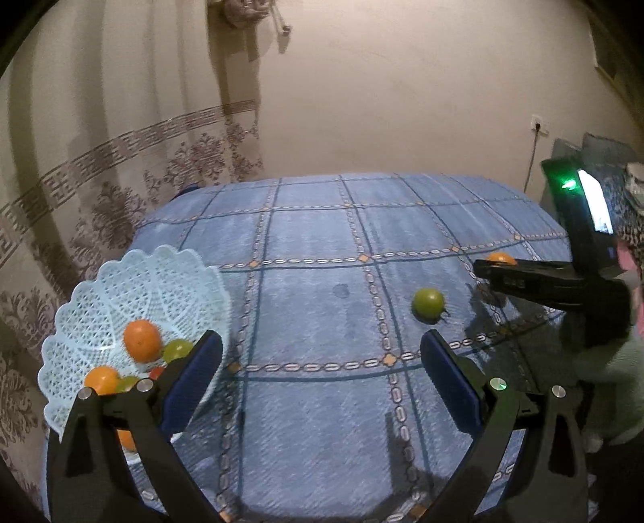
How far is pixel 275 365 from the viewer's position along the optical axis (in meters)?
0.184

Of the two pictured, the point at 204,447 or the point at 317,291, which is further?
the point at 317,291

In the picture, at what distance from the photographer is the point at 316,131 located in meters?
0.990

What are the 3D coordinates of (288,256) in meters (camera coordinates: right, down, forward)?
(-0.036, -0.009, 0.288)

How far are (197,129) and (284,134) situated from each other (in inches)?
20.82

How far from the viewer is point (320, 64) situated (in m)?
0.796

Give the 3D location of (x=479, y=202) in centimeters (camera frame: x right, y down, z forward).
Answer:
(29.8, -11.6, 38.3)

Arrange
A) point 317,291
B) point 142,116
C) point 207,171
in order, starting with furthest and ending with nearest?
point 207,171 > point 142,116 > point 317,291

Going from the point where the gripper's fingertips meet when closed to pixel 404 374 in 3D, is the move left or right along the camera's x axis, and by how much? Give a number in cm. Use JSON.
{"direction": "right", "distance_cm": 6.8}

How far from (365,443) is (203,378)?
0.121 meters

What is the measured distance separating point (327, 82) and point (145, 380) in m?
1.135

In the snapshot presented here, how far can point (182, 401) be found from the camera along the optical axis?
0.067m

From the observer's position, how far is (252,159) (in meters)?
1.022

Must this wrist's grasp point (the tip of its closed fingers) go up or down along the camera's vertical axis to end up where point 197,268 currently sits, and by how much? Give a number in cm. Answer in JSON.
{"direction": "up", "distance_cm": 3.1}

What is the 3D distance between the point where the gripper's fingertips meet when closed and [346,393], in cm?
7.5

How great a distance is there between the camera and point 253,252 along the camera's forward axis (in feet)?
0.969

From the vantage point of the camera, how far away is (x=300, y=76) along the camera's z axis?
2.723 feet

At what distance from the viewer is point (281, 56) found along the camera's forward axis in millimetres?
768

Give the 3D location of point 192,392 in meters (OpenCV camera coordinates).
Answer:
(-0.047, 0.048, 0.075)

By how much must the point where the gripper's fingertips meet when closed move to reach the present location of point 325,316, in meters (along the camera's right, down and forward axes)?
(0.005, 0.014, 0.094)

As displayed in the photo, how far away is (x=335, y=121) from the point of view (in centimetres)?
96.1

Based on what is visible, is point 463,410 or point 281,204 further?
point 281,204

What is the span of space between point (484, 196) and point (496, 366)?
0.367m

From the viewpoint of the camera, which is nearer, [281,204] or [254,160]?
[281,204]

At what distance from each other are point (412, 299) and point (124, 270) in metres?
0.310

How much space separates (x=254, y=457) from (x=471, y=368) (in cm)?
14.7

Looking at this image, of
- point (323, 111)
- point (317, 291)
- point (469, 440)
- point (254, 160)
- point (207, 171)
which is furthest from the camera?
point (254, 160)
